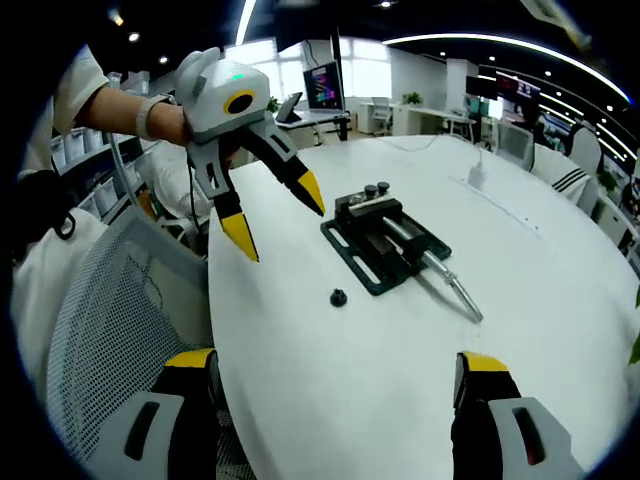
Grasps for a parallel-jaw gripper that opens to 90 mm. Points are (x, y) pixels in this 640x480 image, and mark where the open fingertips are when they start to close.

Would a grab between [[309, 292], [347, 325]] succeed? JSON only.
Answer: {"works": false, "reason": "misses"}

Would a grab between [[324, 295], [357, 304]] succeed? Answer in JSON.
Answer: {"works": false, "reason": "slips"}

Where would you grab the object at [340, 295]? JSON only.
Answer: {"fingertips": [[330, 306], [347, 292]]}

